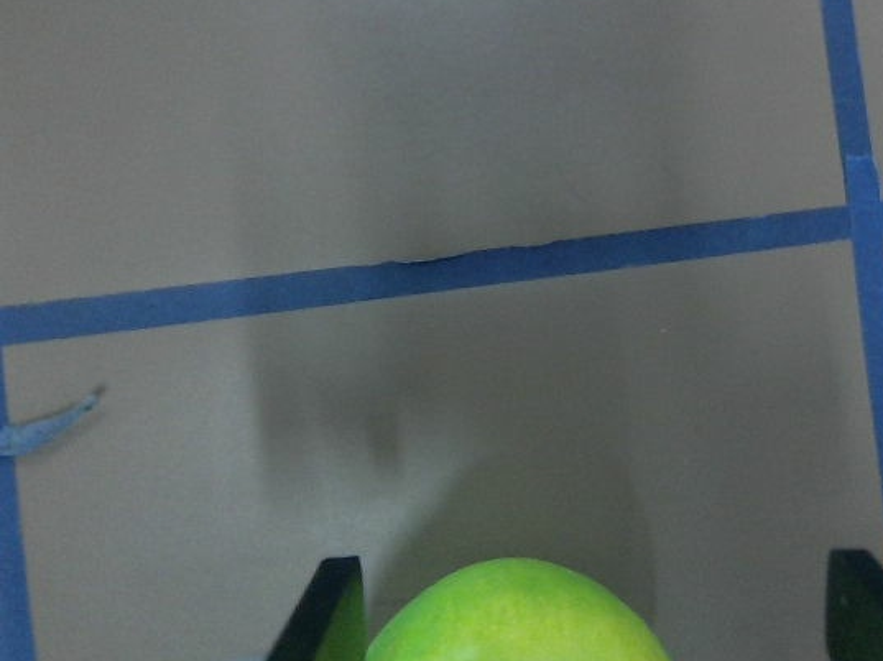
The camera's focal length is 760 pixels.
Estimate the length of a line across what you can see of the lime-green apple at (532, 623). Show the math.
Real size ≈ 5.7 cm
Edges: (387, 623), (645, 623)
Apparent size = 645 - 387 = 258 px
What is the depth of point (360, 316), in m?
0.201
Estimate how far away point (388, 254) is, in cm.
20.2
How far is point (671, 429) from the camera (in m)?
0.210
